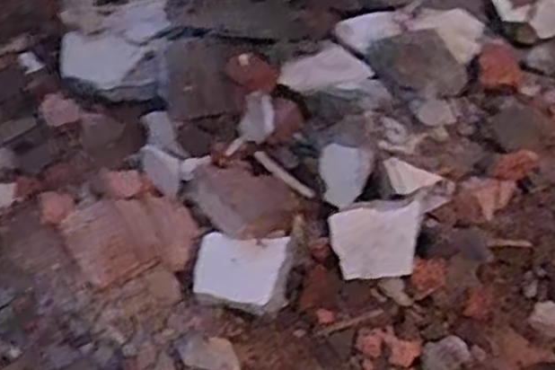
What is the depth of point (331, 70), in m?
0.83
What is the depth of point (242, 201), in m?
0.75
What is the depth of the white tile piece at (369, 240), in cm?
77.1
